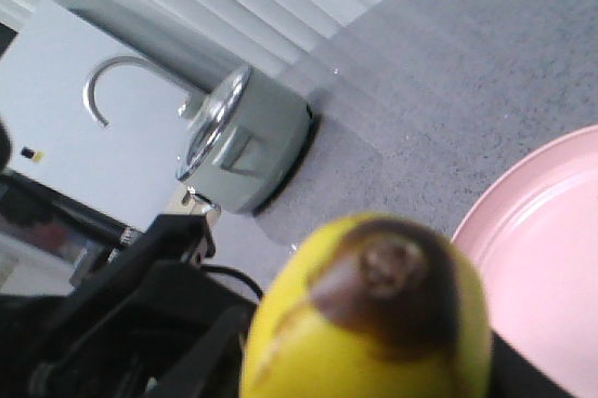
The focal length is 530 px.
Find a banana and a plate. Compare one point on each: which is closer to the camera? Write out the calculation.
Banana: at (366, 363), depth ~ 6.6 cm
Plate: at (573, 239), depth ~ 32.8 cm
Compare the depths: 6.6 < 32.8
Closer: banana
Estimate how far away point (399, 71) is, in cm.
72.4
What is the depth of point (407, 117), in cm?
62.6
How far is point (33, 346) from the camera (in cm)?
14.7
